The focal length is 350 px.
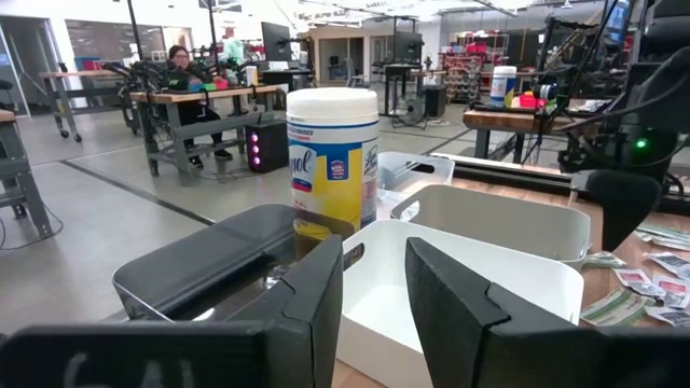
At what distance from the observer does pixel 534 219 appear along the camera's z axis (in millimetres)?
434

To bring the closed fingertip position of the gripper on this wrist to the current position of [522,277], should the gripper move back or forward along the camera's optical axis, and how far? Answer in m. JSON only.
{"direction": "forward", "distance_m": 0.207}

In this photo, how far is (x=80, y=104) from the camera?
5090 mm

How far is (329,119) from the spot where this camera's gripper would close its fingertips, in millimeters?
273

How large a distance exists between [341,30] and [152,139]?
122.45 inches

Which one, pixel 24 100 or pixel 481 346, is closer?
pixel 481 346

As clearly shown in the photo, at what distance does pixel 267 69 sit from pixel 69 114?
2.99 m

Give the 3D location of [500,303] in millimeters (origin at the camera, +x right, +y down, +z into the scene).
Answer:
(29, 20, 66)

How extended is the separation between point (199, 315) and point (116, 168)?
4.02 meters

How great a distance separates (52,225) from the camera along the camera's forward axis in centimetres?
240.1

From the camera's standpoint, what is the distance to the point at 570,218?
0.41 m

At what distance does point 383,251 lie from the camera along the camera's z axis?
0.39 meters

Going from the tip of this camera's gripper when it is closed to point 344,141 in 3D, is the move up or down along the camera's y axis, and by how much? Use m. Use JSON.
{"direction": "up", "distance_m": 0.078}

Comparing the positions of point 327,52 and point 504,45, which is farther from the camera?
point 327,52

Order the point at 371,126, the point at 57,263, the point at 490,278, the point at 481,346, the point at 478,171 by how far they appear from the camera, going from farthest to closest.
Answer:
the point at 57,263, the point at 478,171, the point at 371,126, the point at 490,278, the point at 481,346

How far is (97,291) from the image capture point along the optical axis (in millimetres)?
1701

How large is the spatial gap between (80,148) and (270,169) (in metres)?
2.65

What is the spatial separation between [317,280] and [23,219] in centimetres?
336.4

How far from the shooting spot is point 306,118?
0.36m

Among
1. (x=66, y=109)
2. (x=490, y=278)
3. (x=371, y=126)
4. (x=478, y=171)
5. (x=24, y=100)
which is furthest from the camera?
(x=24, y=100)

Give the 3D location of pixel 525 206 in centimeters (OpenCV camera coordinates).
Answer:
(22.3, 1.1, 43.6)

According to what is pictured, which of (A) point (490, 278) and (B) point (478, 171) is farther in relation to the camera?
(B) point (478, 171)

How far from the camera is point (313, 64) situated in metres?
4.90

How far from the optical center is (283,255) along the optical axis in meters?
0.45

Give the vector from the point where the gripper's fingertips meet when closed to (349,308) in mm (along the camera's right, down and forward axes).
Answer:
(-7, 96, 254)

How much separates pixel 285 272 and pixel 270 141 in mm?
3196

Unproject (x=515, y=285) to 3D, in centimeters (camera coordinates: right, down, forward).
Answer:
(15.6, 8.1, 32.2)
